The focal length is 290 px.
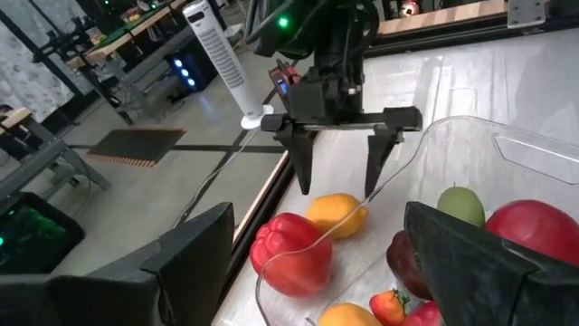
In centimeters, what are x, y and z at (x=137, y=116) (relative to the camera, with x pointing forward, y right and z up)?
(361.5, -191.8, 61.5)

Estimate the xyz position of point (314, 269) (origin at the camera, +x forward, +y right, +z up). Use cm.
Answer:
(28.6, 2.1, -10.1)

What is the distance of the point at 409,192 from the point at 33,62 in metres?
4.710

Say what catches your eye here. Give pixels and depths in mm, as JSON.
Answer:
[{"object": "lemon", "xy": [336, 215], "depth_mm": 336}]

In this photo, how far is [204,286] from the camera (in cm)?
8.0

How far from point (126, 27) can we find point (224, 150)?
6.241 ft

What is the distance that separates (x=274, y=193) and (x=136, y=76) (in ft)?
10.594

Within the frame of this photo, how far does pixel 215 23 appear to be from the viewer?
1.931 metres

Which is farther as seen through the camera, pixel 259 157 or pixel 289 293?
pixel 259 157

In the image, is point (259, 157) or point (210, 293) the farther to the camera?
point (259, 157)

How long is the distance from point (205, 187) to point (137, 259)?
6.744 ft

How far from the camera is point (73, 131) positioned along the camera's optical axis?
409.9 cm

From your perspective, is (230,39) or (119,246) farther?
(230,39)

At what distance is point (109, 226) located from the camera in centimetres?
214.0

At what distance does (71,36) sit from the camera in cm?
286.8

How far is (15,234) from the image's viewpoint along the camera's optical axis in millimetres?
1902

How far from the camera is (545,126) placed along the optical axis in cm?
36.9

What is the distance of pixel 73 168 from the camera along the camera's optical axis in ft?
8.617
